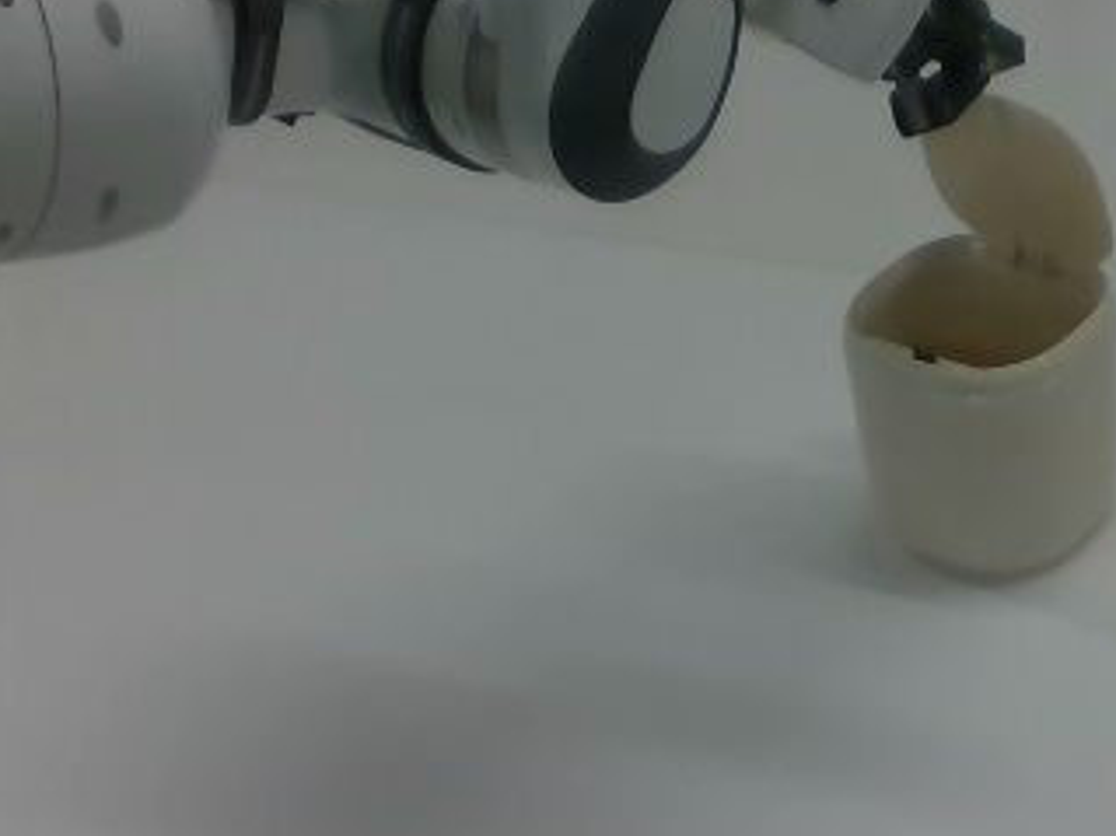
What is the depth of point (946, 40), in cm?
99.8
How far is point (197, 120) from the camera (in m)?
0.666
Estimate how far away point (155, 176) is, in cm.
66.1
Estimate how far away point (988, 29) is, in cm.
103.6
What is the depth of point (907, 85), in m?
0.978
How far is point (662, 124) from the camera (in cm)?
82.1
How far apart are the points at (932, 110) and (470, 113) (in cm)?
24.5
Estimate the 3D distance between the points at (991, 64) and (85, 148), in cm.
52.1
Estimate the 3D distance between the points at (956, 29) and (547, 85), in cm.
26.6
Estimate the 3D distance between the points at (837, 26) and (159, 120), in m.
0.311
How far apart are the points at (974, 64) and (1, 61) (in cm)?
51.6
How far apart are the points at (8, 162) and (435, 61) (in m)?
0.241
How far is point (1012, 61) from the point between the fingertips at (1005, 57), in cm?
1.2
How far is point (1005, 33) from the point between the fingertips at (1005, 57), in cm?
2.2
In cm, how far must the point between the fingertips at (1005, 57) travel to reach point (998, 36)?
2.6
